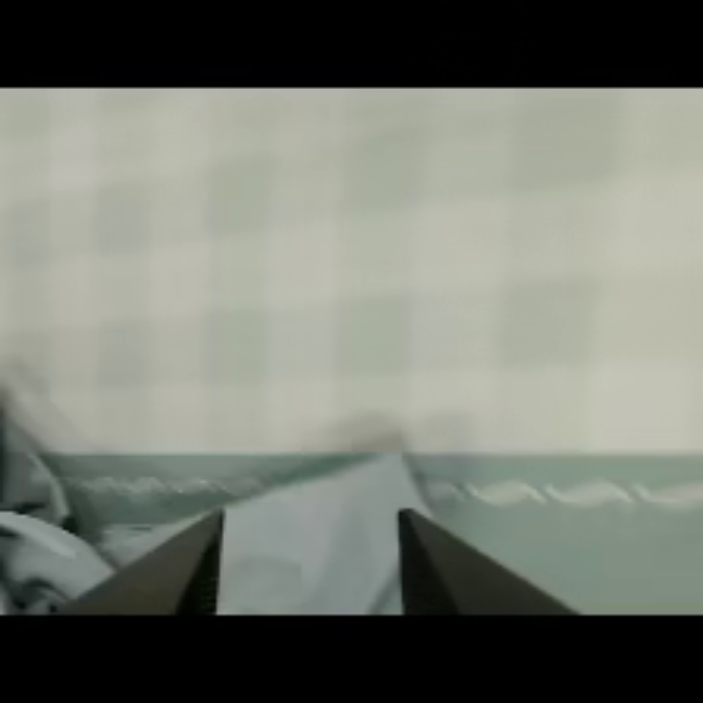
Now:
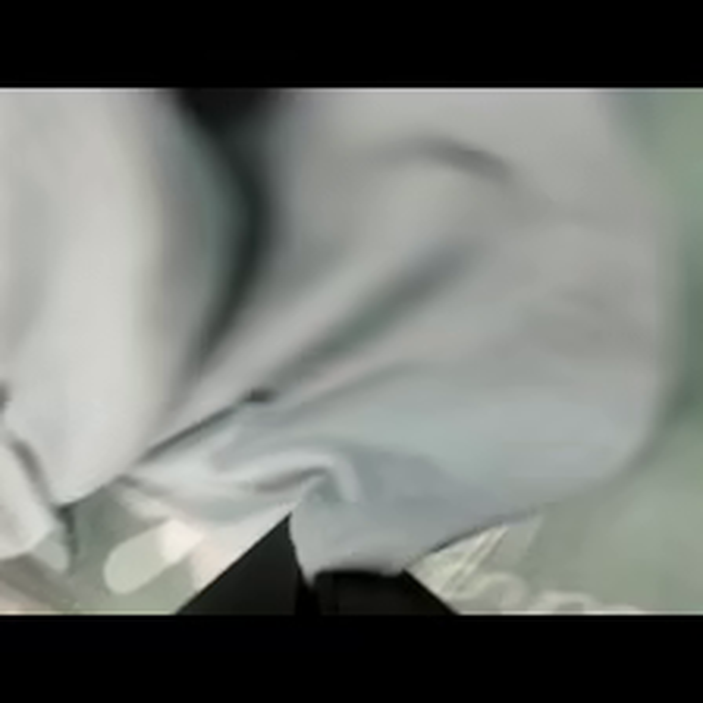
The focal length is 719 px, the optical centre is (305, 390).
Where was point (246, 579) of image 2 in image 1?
on the gripper
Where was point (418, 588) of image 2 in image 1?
on the gripper
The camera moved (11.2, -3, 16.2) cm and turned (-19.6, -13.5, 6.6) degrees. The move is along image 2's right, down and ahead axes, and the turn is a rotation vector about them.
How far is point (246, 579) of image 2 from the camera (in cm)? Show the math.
Match in image 1: it moves with the camera, so can't triangulate
Depth ≈ 14.6 cm
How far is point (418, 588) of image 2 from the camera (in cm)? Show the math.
Match in image 1: it moves with the camera, so can't triangulate
Depth ≈ 14.2 cm
